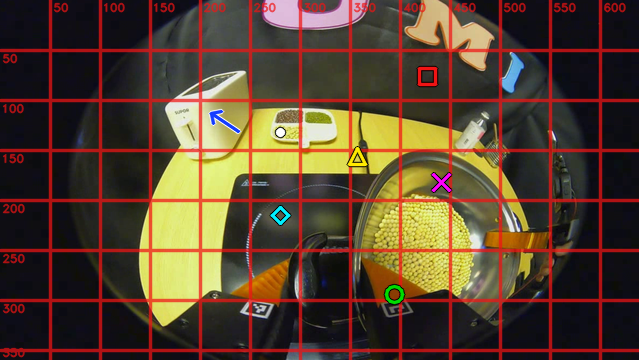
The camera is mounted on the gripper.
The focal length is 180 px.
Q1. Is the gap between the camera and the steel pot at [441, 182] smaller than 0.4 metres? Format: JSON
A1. {"estimate": true}

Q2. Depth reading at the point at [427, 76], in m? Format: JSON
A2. {"estimate_m": 0.339}

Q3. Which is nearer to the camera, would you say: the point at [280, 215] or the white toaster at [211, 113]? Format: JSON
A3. {"estimate": "point at [280, 215]"}

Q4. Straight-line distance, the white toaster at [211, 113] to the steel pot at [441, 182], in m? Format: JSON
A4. {"estimate_m": 0.366}

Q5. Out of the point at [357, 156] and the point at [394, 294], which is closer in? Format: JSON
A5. {"estimate": "point at [394, 294]"}

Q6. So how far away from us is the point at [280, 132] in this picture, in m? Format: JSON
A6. {"estimate_m": 0.362}

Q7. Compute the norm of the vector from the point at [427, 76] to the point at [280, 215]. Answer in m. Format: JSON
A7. {"estimate_m": 0.543}

